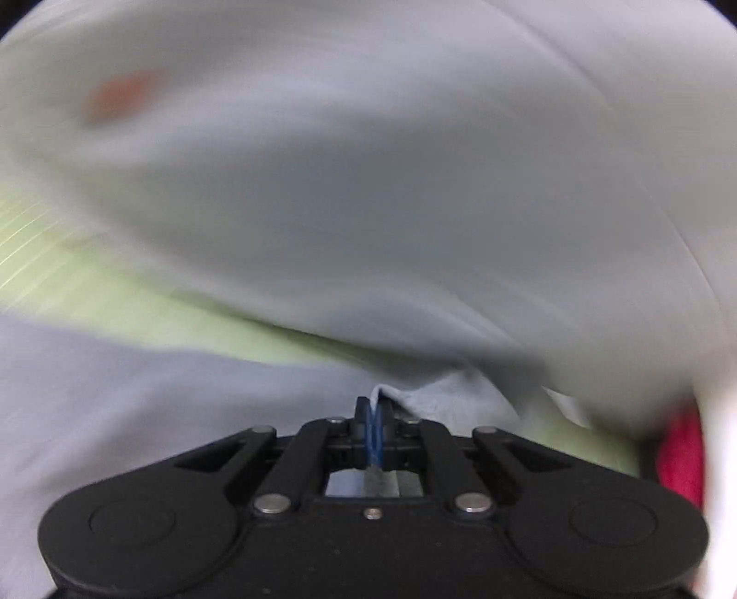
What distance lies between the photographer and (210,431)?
0.170 meters

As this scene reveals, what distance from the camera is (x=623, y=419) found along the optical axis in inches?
10.09

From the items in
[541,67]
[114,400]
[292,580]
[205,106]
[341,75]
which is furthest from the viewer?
[114,400]

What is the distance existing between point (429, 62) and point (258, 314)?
0.186 meters

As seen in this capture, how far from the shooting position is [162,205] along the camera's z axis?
0.611 feet

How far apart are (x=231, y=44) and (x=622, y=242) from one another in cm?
20.4

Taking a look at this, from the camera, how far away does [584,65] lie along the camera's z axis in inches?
3.24

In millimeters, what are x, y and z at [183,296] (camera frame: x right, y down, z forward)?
(-143, -16, 230)

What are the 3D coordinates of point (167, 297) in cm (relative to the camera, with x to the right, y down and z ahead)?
(-15.4, -1.6, 22.4)

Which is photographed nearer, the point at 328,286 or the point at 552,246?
the point at 552,246

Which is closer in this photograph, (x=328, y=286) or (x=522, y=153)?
(x=522, y=153)

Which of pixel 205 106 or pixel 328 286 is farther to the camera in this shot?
pixel 328 286

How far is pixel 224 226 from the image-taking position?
185 millimetres

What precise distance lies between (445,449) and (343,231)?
0.121 metres

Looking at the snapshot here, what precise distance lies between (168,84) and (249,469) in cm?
19.3

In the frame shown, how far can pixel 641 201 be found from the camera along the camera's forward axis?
0.355 feet

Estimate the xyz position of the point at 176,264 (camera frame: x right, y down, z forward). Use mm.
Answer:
(-144, -40, 219)

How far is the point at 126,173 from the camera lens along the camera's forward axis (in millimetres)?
175

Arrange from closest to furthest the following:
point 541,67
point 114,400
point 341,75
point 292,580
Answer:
point 292,580 < point 541,67 < point 341,75 < point 114,400

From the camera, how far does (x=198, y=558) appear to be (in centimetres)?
3.8

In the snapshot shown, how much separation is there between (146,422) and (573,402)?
1.026 feet

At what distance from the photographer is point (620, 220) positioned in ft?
0.388
